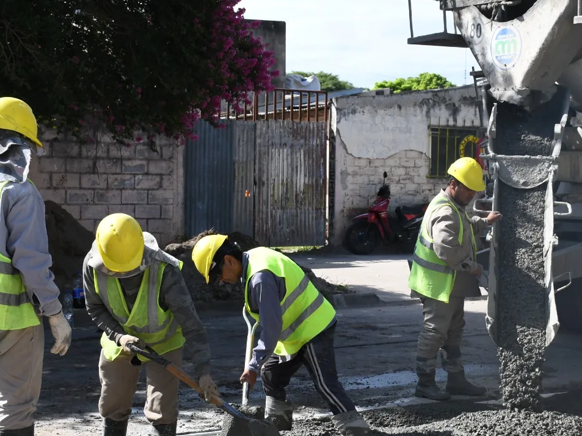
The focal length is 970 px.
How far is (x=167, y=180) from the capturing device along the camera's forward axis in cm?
1571

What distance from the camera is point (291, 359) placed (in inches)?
220

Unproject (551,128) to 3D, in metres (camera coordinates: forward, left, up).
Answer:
(7.30, -1.97, 0.68)

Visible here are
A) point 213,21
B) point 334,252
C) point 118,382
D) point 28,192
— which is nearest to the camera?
point 28,192

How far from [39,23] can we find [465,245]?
4.70 meters

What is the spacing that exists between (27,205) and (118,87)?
6.37 m

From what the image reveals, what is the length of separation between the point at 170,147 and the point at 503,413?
10.5 metres

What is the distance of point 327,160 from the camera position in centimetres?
1825

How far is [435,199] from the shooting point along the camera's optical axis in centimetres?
711

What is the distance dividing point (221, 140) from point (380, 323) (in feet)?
23.8

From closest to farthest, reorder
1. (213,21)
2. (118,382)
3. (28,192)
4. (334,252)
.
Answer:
(28,192), (118,382), (213,21), (334,252)

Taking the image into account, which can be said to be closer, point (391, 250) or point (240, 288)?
point (240, 288)

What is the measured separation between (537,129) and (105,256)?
387 centimetres

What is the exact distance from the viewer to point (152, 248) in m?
4.96

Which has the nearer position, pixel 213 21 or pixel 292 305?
pixel 292 305

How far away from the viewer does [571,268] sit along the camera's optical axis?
741cm

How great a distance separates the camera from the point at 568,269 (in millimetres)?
7375

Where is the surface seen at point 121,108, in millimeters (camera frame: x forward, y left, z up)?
(10582, 1796, 1157)

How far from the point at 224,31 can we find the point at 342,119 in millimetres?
7928

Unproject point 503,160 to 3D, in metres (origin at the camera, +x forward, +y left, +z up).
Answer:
(7.18, -1.58, 0.43)

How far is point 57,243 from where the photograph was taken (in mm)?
12204

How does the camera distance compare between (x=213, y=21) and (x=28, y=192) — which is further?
(x=213, y=21)

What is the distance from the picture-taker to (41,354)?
4515 millimetres
